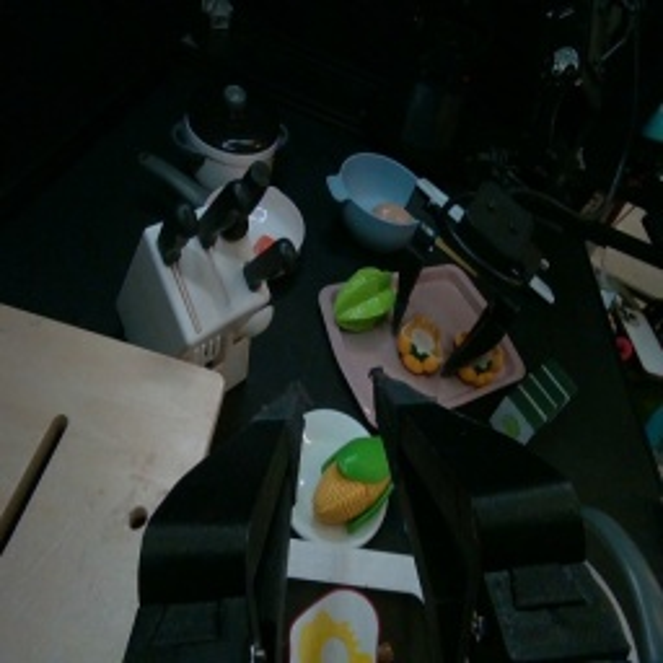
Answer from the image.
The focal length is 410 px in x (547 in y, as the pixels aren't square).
farther from lens, the white plate or the blue bowl	The blue bowl.
the squash grip opening	45mm.
camera range to the white knife block	266mm.
the wooden board depth	203mm.
estimated depth of the squash	399mm.
